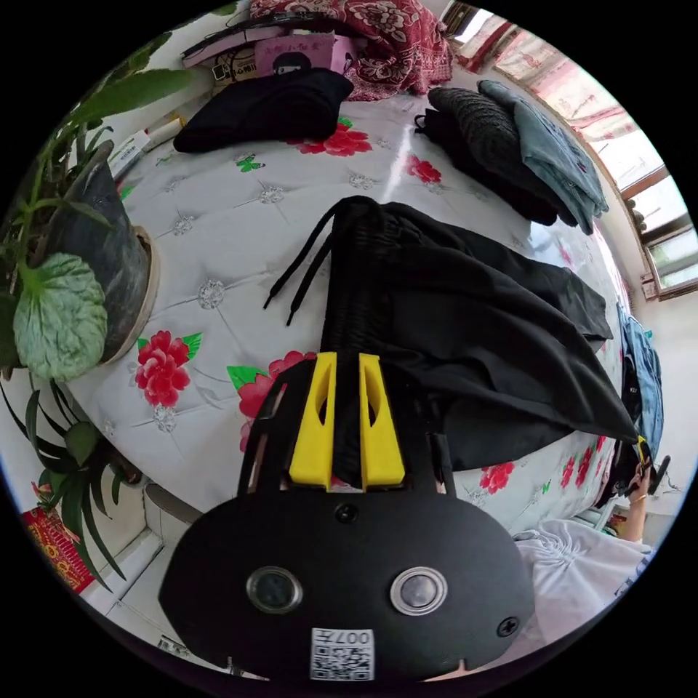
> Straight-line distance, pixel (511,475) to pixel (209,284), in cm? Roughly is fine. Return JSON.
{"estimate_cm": 49}
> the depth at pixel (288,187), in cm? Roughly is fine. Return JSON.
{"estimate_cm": 21}
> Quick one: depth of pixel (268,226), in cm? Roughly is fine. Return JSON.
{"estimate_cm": 20}
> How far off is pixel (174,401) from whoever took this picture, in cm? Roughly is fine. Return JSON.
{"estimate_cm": 16}
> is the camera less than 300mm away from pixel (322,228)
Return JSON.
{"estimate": true}
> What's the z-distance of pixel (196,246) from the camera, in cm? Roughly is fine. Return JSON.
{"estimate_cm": 18}
